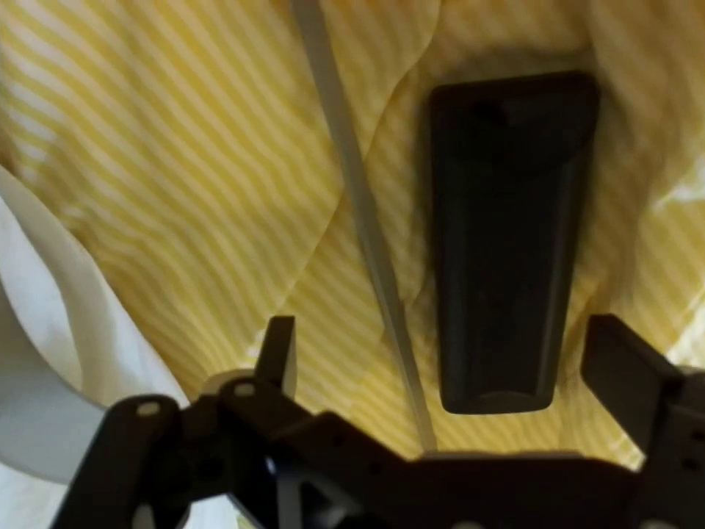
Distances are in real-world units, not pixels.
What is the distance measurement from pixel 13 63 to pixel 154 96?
0.04m

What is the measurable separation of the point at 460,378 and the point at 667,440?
0.17m

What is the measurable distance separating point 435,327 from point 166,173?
5.40 inches

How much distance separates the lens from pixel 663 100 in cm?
17.1

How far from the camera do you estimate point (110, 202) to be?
0.657 feet

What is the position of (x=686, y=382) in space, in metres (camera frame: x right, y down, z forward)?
(0.073, 0.026, 0.119)

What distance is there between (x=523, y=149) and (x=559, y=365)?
121mm

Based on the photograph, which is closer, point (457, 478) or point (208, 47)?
point (457, 478)

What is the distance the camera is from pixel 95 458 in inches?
3.64

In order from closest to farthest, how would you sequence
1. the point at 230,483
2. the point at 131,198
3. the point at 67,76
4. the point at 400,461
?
the point at 400,461, the point at 230,483, the point at 67,76, the point at 131,198

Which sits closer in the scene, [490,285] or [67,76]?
[67,76]

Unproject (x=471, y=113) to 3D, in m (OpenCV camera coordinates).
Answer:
(0.040, -0.051, 0.184)

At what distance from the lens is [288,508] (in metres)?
0.10

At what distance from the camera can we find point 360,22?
0.17 metres

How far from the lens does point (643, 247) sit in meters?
0.20

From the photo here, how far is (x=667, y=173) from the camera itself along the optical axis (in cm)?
18.1

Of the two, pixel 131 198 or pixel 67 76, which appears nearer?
pixel 67 76

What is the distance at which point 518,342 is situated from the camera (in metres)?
0.24

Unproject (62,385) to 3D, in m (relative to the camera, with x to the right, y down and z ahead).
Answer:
(-0.072, 0.030, 0.132)

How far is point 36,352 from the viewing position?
12.4 cm

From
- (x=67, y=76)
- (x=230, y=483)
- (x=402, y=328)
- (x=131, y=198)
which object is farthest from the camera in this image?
(x=402, y=328)

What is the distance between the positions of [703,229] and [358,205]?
12.3 centimetres

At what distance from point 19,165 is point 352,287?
5.29 inches
